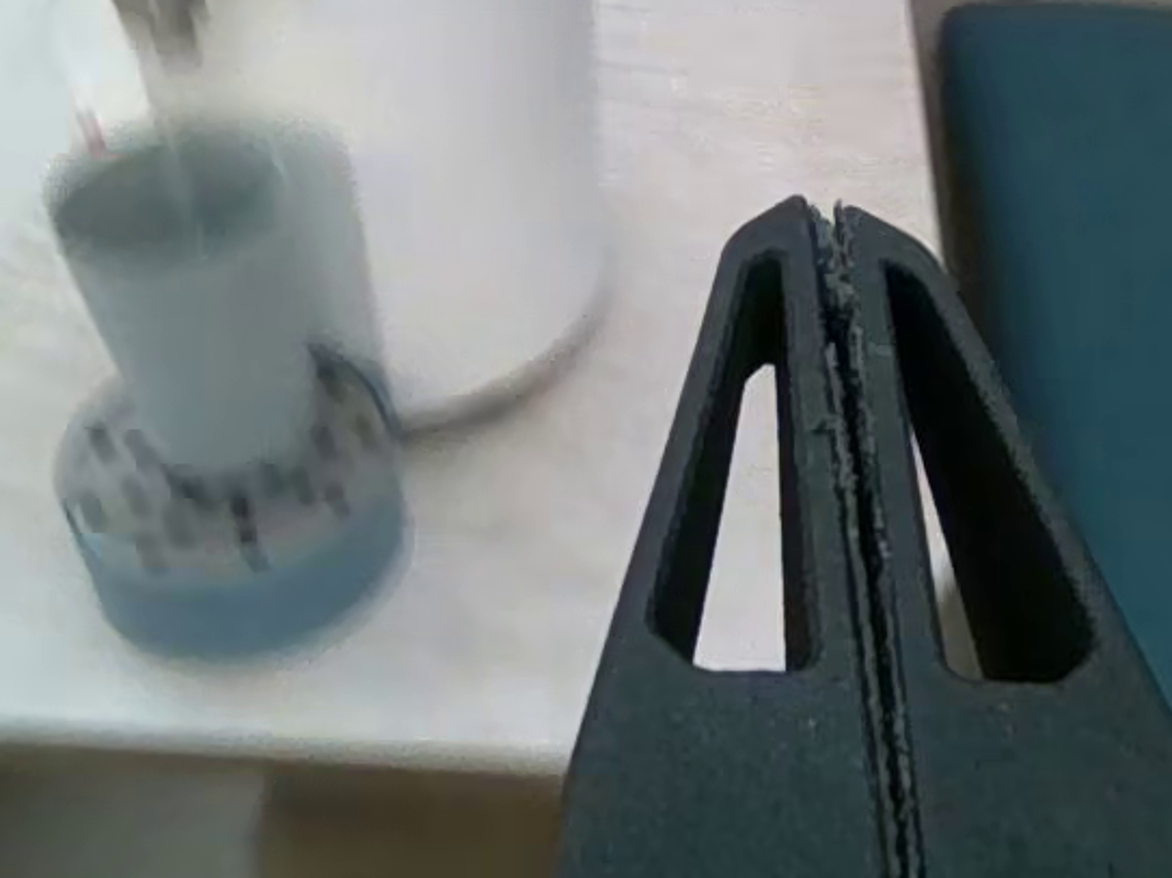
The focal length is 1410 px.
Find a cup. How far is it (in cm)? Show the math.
Pixel: (175, 203)
Edges: (151, 137), (246, 467)
Size in pixels = √((246 - 151)² + (467 - 137)²) = 343 px
Actual size ≈ 12.2 cm
Depth = focal length × actual size / size in pixels = 1410 × 12.2 / 343 = 50.2 cm
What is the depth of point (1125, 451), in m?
1.02
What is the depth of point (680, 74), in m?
0.83
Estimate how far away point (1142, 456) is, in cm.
101.6
